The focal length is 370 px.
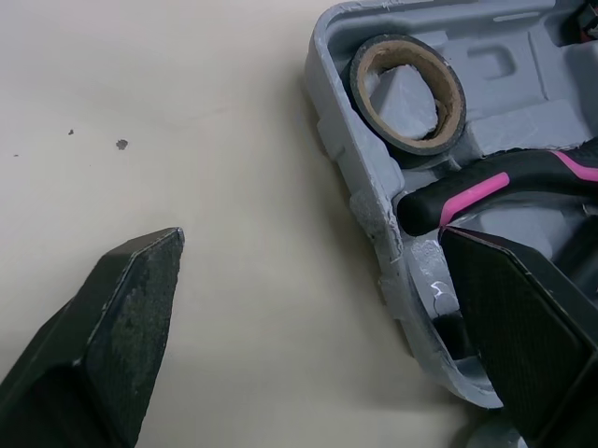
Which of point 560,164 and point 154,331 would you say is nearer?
point 154,331

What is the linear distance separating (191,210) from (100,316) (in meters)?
0.047

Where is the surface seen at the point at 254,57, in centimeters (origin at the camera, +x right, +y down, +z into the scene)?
(-1.4, -5.2, 11.4)

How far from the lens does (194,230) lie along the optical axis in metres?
0.100

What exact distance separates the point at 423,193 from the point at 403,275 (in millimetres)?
23

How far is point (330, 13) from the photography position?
101 millimetres

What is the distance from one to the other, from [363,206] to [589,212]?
0.326 ft

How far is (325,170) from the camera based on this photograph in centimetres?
11.3

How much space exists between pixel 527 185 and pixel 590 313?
0.211 feet

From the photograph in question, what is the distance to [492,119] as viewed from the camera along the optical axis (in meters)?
0.119

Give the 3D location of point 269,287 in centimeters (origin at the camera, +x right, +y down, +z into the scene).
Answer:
(-0.8, 1.7, 10.1)

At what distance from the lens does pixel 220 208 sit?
0.338 ft

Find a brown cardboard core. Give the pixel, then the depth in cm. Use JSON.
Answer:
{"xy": [416, 146], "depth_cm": 10.7}

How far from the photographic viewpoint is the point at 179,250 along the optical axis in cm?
9.6

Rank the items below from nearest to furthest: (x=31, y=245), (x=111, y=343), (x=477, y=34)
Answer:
(x=111, y=343)
(x=31, y=245)
(x=477, y=34)

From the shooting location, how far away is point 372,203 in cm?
9.6

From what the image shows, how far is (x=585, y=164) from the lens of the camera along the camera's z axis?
11.9 centimetres

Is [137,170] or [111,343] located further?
[137,170]
